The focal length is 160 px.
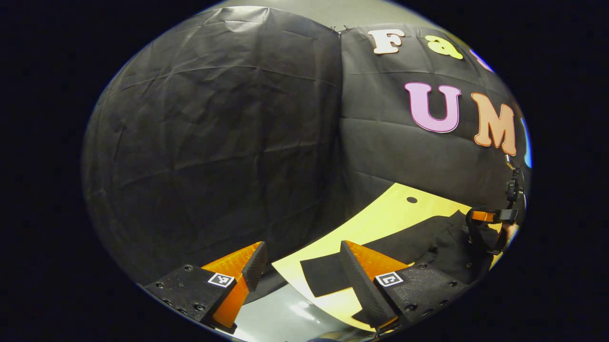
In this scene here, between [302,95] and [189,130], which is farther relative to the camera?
[302,95]

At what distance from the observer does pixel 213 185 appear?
1.412 ft

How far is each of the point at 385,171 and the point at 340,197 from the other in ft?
1.26

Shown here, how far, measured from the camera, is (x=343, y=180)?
0.98 metres

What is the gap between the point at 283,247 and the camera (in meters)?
0.72

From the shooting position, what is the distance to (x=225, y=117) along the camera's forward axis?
0.41 m

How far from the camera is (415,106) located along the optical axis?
547mm

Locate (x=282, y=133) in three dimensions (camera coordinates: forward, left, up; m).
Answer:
(0.592, 0.088, 0.181)

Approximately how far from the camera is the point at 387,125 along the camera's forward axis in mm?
693

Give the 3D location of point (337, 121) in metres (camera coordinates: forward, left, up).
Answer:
(0.854, -0.202, 0.357)

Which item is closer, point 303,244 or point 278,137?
point 278,137

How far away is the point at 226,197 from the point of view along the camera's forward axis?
1.544 ft

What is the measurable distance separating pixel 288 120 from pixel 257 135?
165 mm

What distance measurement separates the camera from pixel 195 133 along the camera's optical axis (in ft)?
1.17

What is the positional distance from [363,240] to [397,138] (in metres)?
0.62

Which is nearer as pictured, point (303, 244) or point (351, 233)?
point (351, 233)

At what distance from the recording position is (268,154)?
56.3 cm

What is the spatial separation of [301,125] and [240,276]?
66.9 centimetres

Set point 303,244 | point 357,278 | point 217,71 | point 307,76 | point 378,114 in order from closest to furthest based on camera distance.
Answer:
point 357,278 < point 217,71 < point 307,76 < point 378,114 < point 303,244

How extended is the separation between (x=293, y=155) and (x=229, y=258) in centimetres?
59.0

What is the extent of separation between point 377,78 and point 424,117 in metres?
0.38

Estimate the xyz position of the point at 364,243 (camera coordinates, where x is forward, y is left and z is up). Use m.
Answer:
(0.334, -0.159, -0.213)

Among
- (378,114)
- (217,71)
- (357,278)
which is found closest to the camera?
(357,278)
